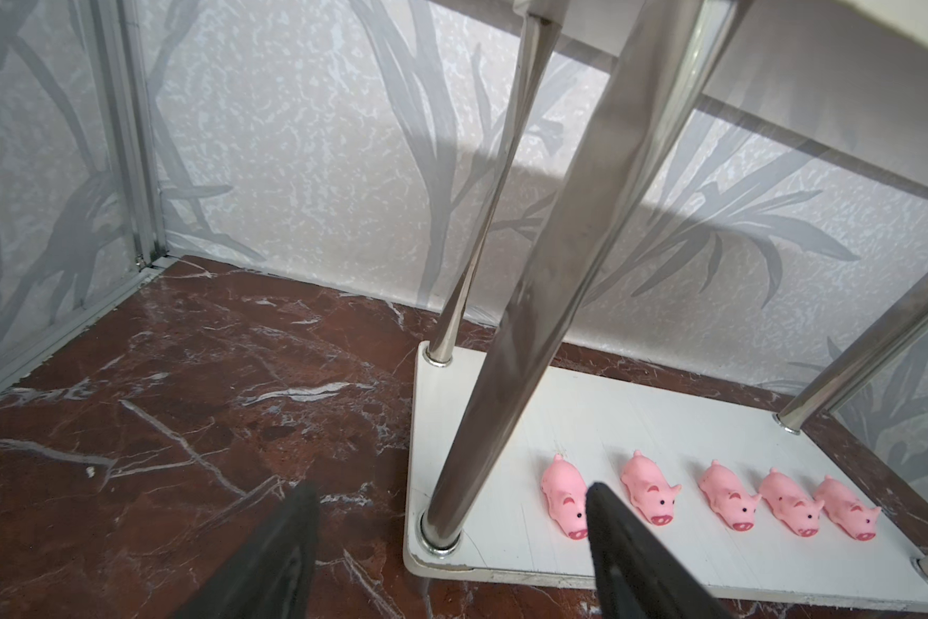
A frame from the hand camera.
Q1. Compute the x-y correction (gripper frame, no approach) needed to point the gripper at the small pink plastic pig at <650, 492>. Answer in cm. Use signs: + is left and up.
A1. (-15.3, -16.0)

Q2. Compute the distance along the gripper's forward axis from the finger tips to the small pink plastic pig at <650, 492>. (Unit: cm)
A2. 12.1

